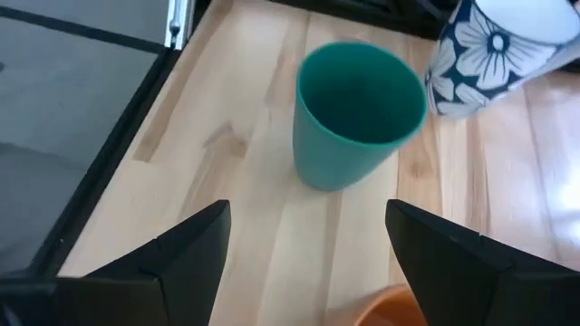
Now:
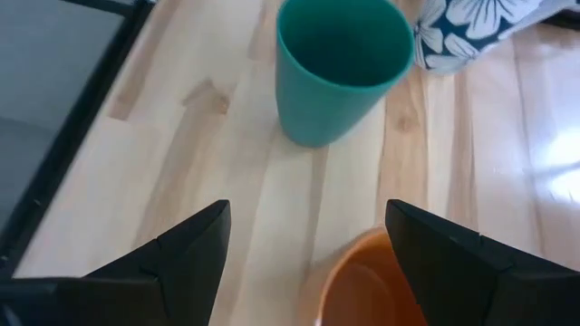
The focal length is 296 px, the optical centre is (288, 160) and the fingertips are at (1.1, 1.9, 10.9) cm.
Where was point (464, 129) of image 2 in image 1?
[478, 172]
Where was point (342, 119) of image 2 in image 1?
[356, 170]
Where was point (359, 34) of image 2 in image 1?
[373, 90]
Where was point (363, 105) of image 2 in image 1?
[376, 158]
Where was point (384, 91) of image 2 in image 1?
[397, 145]
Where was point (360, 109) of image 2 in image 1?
[373, 161]
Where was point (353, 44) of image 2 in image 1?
[367, 99]
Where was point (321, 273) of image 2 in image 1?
[340, 322]
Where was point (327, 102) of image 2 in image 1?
[341, 155]
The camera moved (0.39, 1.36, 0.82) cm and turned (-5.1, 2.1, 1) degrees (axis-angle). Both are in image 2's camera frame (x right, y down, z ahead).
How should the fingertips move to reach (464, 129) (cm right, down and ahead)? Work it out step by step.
Match in image 1: (478, 172)
Lens distortion: small, but the parallax is too slight for a reliable depth
Estimated depth: about 27.0 cm
Right of the camera: about 16.2 cm
Down from the camera: about -2.9 cm
Offset = (right, down, depth) - fingertips = (16.2, -2.9, 27.0) - (1.1, 1.9, 10.9) = (15.1, -4.8, 16.1) cm
If I closed now, would that point be between the fingertips? no
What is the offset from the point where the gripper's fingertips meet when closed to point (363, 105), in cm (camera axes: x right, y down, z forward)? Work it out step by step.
Match in image 1: (376, 158)
Lens distortion: small
Corrected for the turn = (376, 158) rotated by (5.1, -2.1, -1) degrees = (364, 130)
Shift in y = 130 - 105 = 25 px
Pixels from centre = 130 - 160 = -30 px
Depth = (focal length * move down - pixels from centre * move ahead) / shift = (296 * 1.36 - (-30) * 0.82) / 25 = (402.56 - (-24.6)) / 25 = 427.16 / 25 = 17.1 cm
Right of the camera = (x - centre x) * depth / focal length = (363 - 288) * 17.1 / 296 = 4.3 cm
Down from the camera = (y - centre y) * depth / focal length = (105 - 160) * 17.1 / 296 = -3.2 cm
Offset = (right, down, depth) - fingertips = (4.3, -3.2, 17.1) - (1.1, 1.9, 10.9) = (3.2, -5.1, 6.2) cm
If I closed now, would that point be between the fingertips? no
